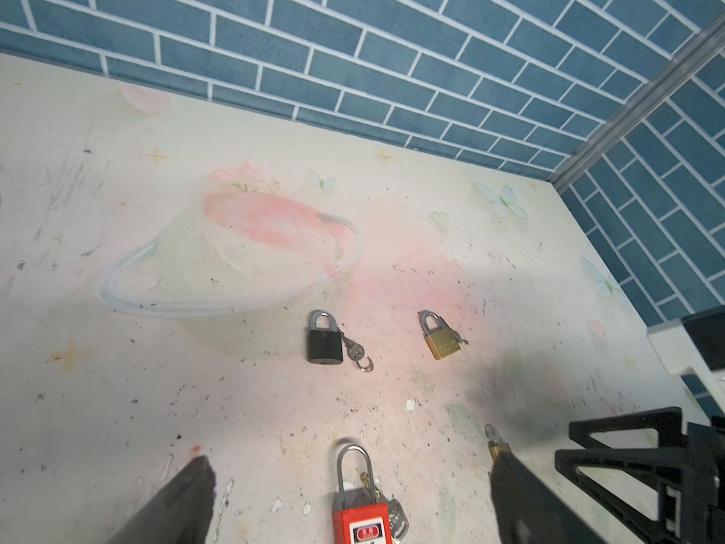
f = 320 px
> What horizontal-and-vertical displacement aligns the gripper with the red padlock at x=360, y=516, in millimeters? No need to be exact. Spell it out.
ten millimetres right and one hundred sixty-five millimetres down
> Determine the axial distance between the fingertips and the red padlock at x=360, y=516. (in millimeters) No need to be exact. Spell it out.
eighty-one millimetres
